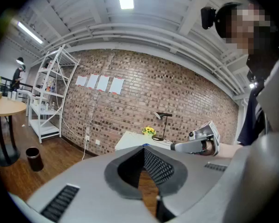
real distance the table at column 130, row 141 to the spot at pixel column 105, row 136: 65 centimetres
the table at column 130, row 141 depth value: 79 centimetres
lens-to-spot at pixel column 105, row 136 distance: 118 centimetres
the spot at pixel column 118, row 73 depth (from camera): 121 centimetres
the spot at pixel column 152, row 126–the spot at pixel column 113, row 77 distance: 115 centimetres
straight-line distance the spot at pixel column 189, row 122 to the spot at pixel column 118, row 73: 172 centimetres
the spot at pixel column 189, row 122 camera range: 122 centimetres
